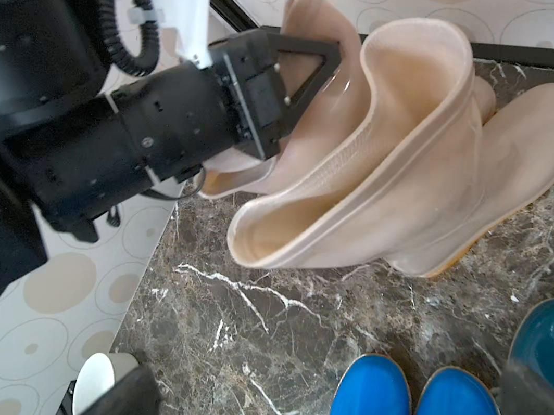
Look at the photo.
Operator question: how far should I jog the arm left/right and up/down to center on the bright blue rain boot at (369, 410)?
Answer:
0.039 m to the right; 0.254 m down.
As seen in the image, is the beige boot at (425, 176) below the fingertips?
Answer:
No.
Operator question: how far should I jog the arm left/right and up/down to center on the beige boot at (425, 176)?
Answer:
0.049 m to the right; 0.009 m up.
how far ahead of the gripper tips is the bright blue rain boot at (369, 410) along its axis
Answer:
0.154 m.
